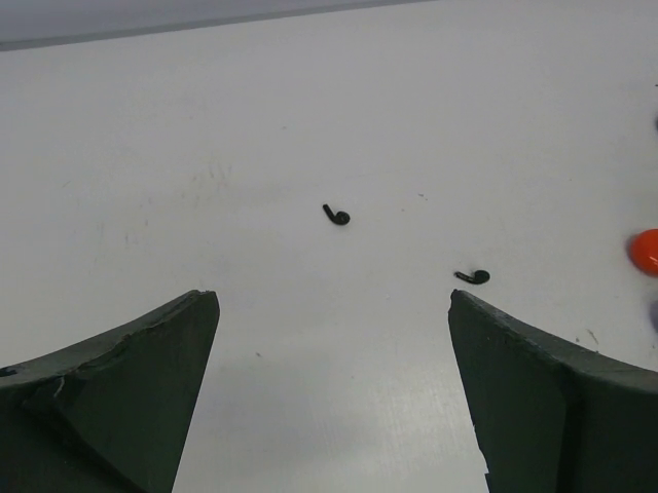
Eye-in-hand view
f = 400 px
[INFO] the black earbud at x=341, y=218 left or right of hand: Right
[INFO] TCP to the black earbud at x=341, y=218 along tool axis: 21 cm
